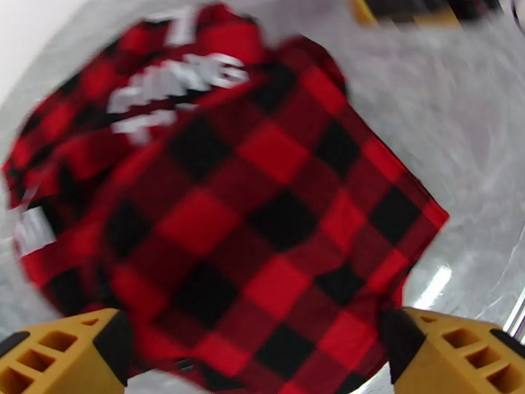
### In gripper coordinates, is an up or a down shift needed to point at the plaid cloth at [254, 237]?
down

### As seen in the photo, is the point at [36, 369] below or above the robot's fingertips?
below

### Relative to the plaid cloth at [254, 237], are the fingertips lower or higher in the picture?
lower

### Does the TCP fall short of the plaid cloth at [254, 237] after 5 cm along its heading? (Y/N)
Y

